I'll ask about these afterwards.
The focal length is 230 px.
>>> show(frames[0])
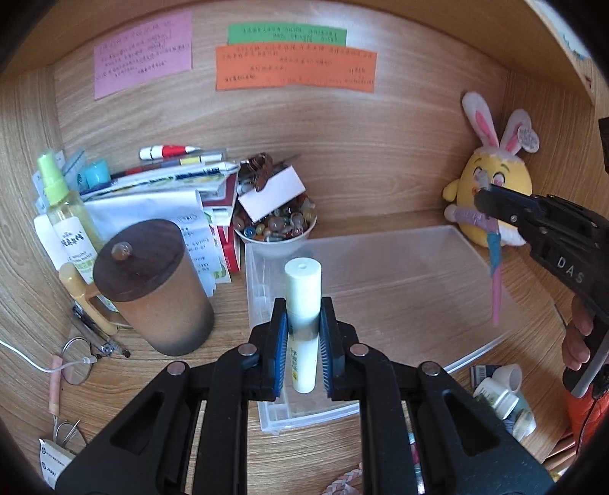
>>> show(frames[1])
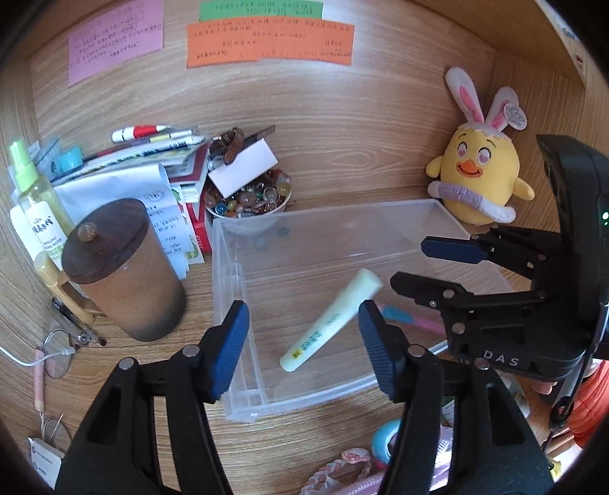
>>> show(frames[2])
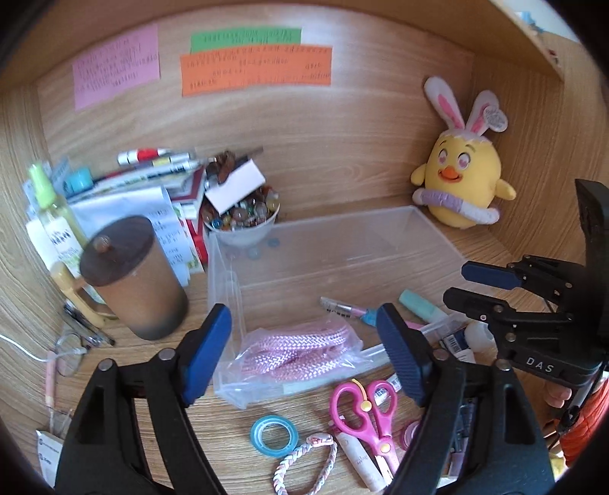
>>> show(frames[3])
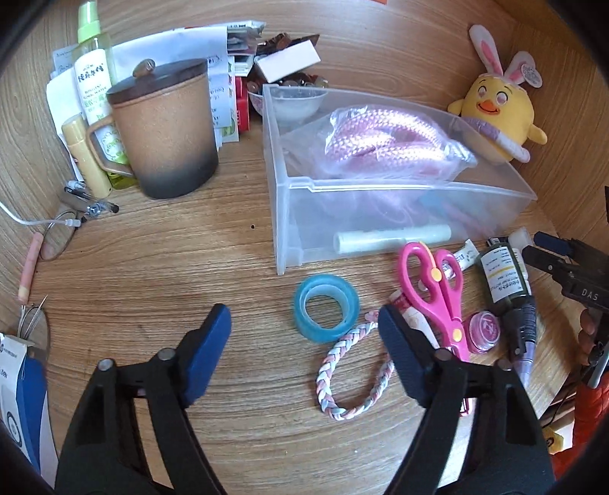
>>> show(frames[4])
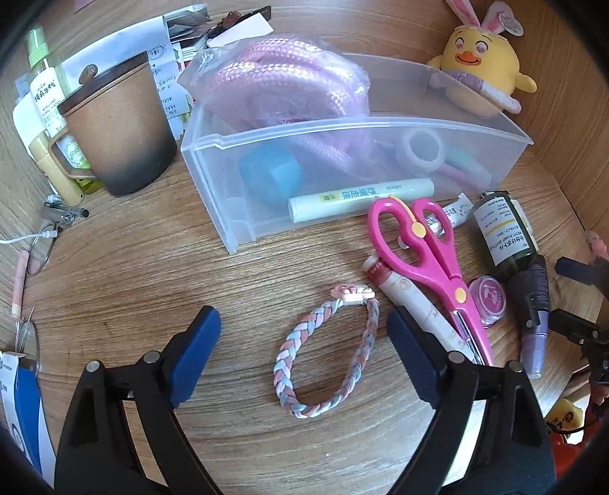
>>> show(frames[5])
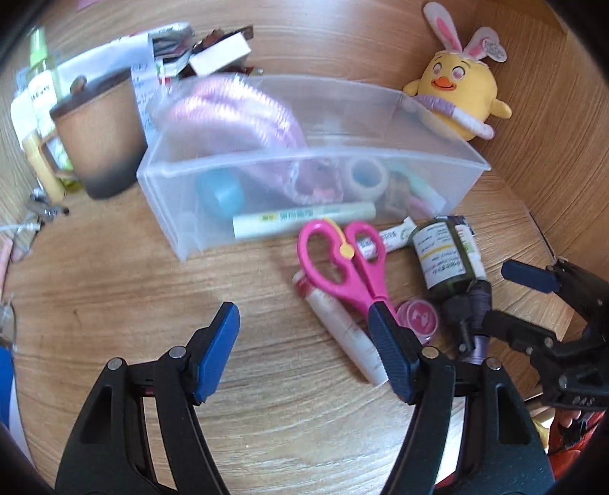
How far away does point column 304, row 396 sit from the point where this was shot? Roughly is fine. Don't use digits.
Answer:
Eleven centimetres.
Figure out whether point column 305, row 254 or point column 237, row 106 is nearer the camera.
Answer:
Point column 237, row 106.
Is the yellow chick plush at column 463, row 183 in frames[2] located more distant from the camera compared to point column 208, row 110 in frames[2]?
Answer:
Yes.
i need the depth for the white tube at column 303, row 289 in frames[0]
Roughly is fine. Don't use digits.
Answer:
Ten centimetres.
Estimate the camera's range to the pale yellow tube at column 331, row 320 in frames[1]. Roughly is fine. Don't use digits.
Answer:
Sixteen centimetres.
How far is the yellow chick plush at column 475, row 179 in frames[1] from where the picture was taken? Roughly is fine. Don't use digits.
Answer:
Twenty-eight centimetres.
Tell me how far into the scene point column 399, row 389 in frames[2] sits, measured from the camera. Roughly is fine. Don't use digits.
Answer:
Nineteen centimetres.
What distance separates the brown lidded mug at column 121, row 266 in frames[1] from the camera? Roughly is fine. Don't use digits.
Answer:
Twelve centimetres.
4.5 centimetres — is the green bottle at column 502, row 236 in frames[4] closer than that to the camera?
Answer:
No.
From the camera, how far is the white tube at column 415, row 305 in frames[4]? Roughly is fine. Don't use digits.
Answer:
Eleven centimetres.
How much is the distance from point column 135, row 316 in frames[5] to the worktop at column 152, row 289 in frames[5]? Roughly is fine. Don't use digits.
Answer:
Two centimetres.
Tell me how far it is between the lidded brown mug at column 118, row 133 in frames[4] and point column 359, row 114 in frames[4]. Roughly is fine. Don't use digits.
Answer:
Seventeen centimetres.
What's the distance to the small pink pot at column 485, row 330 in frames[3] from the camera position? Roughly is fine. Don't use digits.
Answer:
Thirteen centimetres.
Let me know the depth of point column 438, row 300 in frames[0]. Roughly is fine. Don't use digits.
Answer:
Twenty-six centimetres.
